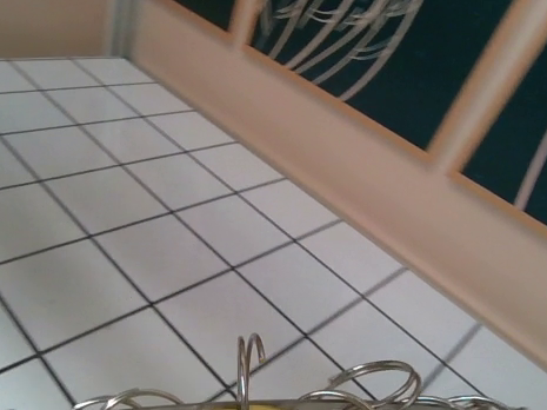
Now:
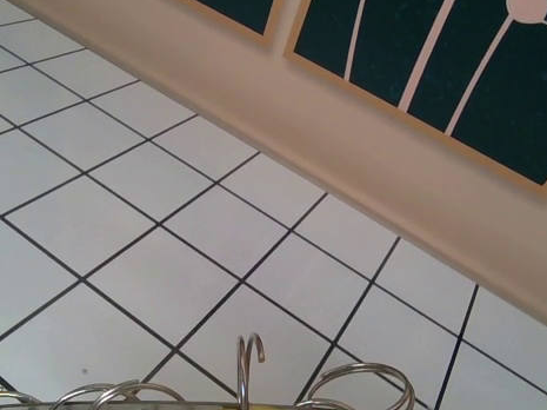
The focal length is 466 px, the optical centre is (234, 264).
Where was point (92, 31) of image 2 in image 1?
[243, 126]
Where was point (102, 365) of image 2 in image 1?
out of view
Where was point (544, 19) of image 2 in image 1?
out of view
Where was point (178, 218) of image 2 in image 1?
[325, 332]
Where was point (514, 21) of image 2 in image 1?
out of view
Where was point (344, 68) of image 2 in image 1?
[517, 196]
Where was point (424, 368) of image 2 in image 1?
out of view
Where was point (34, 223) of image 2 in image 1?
[183, 316]
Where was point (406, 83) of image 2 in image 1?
out of view
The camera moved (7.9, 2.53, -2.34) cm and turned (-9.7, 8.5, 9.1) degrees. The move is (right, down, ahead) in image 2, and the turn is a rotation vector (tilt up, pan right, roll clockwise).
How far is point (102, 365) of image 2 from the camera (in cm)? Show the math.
In image 1: out of view, so can't triangulate
Depth ≈ 34.0 cm
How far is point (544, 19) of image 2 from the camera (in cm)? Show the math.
In image 1: out of view, so can't triangulate
Depth ≈ 40.8 cm
